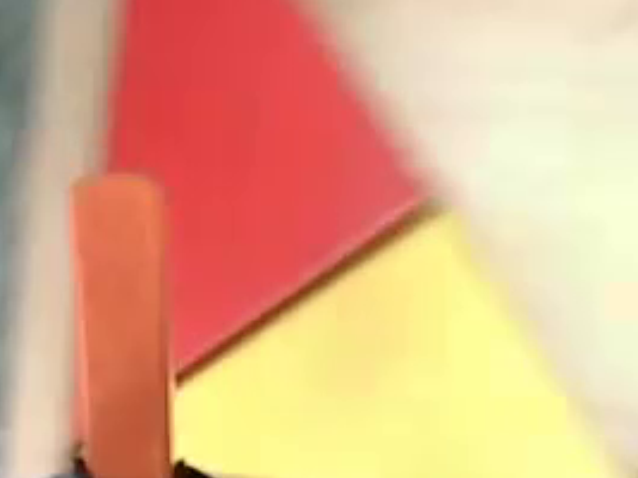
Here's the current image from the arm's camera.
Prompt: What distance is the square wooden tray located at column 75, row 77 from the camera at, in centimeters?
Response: I'd say 14.5 centimeters.

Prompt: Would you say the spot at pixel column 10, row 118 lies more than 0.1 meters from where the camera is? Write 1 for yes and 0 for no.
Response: 1

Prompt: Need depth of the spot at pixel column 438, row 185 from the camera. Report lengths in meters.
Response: It's roughly 0.153 meters from the lens.

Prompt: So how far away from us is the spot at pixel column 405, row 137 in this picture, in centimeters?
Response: The camera is 15.0 centimeters from the spot at pixel column 405, row 137.

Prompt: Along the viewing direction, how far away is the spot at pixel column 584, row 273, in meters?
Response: The camera is 0.162 meters from the spot at pixel column 584, row 273.

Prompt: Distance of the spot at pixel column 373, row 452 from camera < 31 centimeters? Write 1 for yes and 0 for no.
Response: 1

